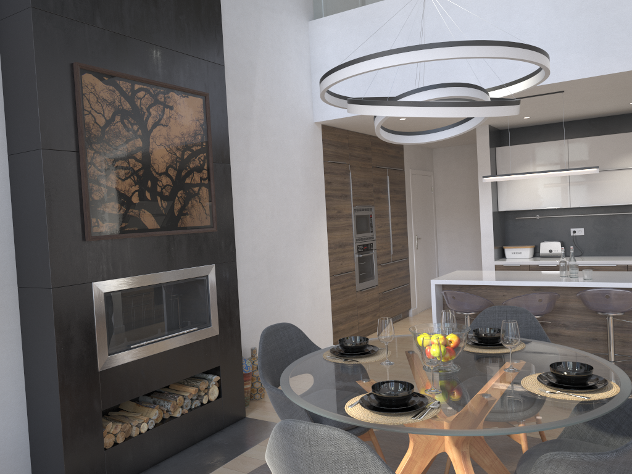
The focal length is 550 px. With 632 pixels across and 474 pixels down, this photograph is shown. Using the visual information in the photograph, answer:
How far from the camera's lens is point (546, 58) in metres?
2.18

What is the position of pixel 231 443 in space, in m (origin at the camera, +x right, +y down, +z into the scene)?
(-0.58, 1.40, 3.71)

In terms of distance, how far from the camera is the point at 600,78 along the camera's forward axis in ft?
14.5

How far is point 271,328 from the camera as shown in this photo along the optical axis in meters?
3.14

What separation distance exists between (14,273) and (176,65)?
167 cm

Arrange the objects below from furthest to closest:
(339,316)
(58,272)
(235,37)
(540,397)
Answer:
(339,316), (235,37), (58,272), (540,397)

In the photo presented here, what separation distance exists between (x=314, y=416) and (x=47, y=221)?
1726mm

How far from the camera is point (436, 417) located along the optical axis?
193 centimetres

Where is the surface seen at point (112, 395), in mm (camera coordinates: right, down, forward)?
(-1185, 926, 3190)

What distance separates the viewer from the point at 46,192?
2.88 meters

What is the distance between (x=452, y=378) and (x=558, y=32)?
11.2ft

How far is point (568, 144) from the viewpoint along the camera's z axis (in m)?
6.40

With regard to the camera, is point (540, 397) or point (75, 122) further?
point (75, 122)

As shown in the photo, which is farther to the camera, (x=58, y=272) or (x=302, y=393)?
(x=58, y=272)

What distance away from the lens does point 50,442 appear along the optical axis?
297cm

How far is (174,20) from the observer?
12.1 feet

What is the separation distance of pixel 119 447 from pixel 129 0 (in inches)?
106

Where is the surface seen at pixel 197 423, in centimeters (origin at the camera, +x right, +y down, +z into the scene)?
(-81, 128, 377)

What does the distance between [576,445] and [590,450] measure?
0.21 feet

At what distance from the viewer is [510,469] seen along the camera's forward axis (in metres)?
3.11

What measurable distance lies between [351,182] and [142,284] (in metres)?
3.49

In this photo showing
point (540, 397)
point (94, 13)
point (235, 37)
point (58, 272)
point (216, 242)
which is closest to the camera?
point (540, 397)

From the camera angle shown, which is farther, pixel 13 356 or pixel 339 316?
pixel 339 316
